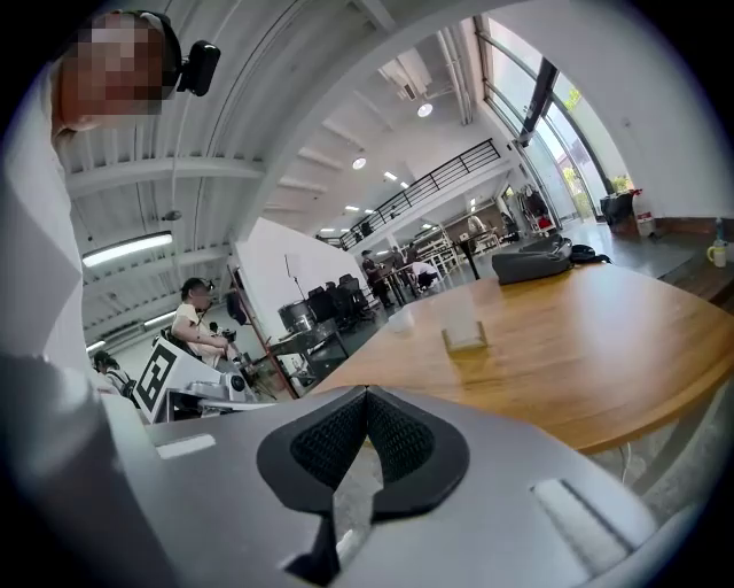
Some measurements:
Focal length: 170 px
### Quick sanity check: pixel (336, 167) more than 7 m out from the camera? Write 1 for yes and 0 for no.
0

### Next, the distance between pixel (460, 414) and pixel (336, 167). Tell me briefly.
Just about 6.18 m.

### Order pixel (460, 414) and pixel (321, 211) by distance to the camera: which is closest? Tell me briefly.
Closer: pixel (460, 414)

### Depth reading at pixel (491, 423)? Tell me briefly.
I'd say 0.05 m.

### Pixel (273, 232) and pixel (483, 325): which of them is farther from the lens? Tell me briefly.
Pixel (273, 232) is the more distant one.

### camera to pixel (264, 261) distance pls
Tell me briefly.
It's roughly 2.81 m from the lens.

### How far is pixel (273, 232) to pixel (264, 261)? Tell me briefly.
About 0.80 m, straight-line.

